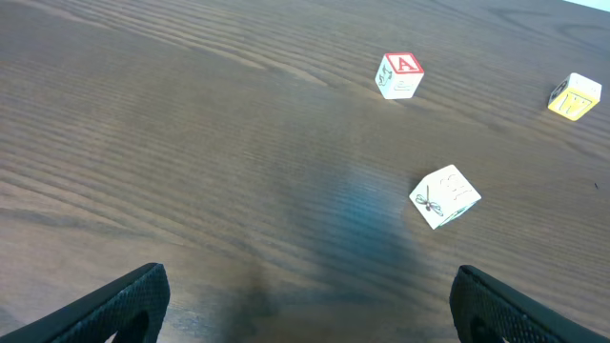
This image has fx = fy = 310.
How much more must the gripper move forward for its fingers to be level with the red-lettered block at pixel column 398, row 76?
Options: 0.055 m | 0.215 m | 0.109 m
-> 0.215 m
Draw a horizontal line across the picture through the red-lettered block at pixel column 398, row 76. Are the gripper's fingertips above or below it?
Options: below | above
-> below
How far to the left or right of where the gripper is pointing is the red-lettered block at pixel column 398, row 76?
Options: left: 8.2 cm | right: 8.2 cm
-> right: 8.2 cm
